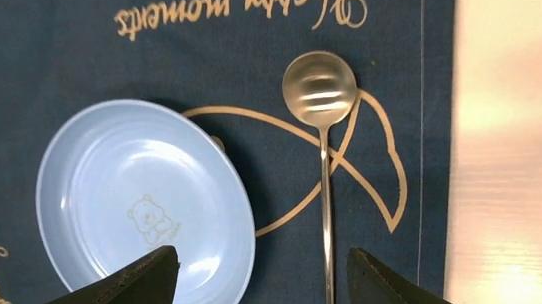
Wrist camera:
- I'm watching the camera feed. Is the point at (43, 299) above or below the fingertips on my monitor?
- Below.
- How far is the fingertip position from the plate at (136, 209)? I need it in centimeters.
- ~21.9 centimeters.
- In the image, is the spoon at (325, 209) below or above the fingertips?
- Above.
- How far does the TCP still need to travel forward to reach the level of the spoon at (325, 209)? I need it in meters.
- ~0.101 meters.
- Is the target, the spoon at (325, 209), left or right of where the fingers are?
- Right.
